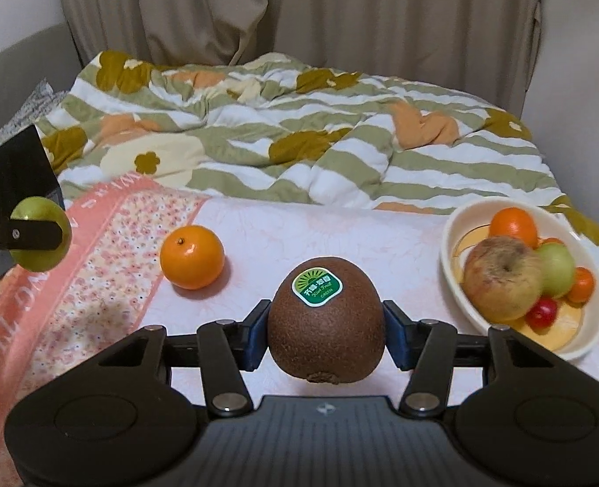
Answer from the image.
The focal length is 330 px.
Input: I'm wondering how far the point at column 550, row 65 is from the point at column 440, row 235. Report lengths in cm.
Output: 109.5
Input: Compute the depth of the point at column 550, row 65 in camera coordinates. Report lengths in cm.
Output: 79.9
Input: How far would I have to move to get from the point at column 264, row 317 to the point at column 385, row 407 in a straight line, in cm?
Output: 7.5
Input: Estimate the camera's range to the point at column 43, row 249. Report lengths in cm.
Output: 14.9
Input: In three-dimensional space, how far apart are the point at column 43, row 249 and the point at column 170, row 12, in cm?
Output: 137.2
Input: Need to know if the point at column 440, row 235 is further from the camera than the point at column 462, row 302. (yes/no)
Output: yes
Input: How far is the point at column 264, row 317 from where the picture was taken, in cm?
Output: 12.5
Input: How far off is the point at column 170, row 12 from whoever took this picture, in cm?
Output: 104.4
